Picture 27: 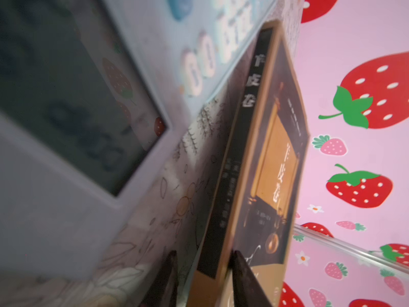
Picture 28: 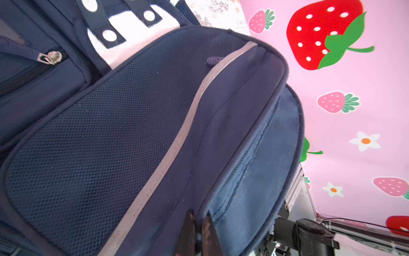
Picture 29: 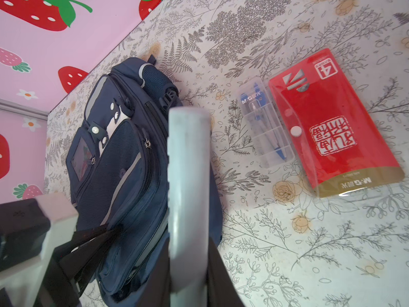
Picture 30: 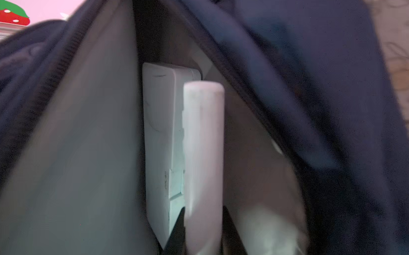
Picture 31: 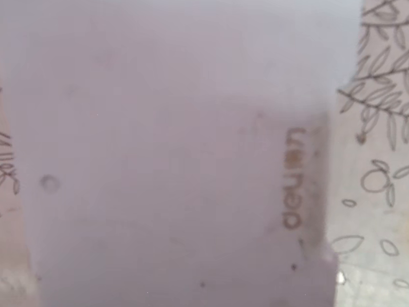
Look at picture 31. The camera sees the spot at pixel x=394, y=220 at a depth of 9.2 centimeters.
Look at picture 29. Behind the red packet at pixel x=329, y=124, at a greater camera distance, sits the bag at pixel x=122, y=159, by 4.7 centimeters.
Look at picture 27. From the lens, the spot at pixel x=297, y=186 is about 19.4 centimeters away.
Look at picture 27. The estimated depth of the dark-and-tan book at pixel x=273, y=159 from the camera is 12.4 centimeters.
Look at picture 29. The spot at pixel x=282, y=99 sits 24.7 centimeters from the camera.
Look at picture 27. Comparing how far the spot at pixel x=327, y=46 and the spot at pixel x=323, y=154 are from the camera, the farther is the spot at pixel x=323, y=154.
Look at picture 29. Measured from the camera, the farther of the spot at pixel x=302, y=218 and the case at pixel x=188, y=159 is the spot at pixel x=302, y=218.
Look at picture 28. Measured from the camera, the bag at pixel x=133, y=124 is 14.0 centimeters away.
